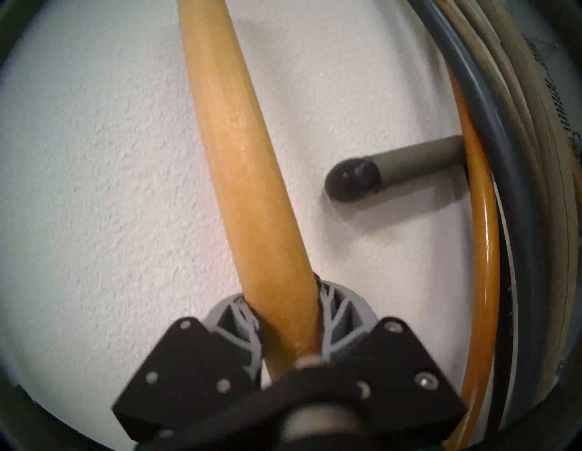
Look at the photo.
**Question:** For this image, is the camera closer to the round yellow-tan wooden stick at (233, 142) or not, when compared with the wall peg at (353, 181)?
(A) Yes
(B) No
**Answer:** A

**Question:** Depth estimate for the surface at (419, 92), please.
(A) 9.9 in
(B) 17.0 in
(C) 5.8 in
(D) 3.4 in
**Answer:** A

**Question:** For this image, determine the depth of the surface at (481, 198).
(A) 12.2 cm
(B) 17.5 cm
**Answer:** B

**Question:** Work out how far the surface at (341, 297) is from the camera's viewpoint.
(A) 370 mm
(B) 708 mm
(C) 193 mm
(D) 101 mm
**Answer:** D

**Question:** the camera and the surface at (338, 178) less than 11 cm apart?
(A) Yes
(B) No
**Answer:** B

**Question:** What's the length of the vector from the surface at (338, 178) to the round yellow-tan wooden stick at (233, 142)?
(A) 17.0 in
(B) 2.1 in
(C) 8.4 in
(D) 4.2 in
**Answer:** D

